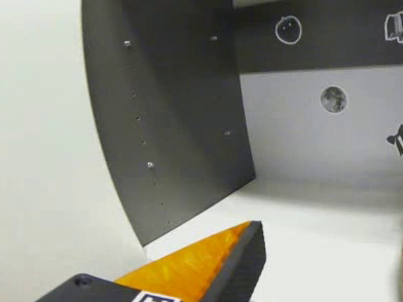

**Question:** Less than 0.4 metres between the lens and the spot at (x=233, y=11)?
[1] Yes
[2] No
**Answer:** 2

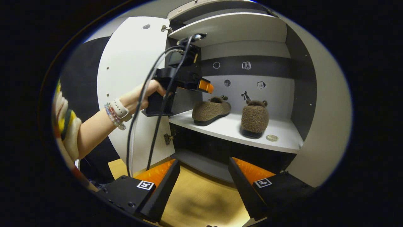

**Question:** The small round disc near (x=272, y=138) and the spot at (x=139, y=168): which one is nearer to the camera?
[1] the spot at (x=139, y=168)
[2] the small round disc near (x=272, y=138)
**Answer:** 2

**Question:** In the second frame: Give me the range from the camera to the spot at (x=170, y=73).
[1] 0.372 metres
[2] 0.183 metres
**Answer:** 2

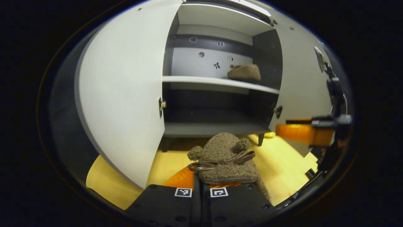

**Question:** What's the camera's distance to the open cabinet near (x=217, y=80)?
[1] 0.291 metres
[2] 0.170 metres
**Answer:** 1

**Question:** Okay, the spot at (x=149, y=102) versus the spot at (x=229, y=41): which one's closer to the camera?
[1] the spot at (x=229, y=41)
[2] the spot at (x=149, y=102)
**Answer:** 2

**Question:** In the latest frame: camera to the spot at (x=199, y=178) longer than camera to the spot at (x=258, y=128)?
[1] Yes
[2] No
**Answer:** 2

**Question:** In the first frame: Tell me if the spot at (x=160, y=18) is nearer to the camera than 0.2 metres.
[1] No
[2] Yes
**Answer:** 1

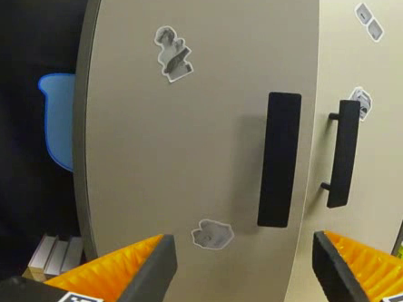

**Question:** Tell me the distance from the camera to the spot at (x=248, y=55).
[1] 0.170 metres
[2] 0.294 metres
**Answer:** 2

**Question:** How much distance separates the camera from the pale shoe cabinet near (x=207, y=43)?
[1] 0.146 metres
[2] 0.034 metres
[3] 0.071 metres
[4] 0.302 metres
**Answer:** 4

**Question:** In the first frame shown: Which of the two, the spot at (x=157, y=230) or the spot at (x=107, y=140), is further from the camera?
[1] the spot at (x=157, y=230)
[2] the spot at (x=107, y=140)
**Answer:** 1

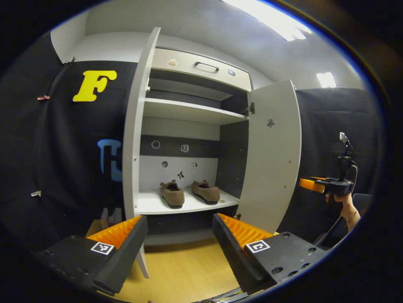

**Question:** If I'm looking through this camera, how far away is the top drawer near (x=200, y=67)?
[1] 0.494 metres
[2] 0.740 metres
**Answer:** 1

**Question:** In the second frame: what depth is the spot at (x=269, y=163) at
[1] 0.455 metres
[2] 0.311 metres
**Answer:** 2

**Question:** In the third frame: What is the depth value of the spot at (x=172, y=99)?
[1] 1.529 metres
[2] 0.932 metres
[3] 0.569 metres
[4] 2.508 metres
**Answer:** 3

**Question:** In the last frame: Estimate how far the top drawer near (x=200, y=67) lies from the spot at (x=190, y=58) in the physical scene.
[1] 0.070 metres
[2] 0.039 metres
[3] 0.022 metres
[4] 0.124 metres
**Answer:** 1

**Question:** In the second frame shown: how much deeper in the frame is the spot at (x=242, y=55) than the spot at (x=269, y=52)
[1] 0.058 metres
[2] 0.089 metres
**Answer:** 2

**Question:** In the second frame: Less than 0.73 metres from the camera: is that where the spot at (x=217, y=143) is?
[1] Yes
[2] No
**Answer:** 1

